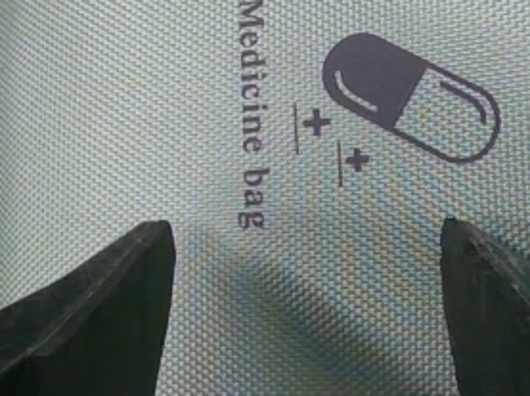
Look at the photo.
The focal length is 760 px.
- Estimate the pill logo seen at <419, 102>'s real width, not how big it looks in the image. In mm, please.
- 16 mm
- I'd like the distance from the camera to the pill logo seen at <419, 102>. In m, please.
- 0.154 m
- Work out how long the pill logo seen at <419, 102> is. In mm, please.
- 40 mm
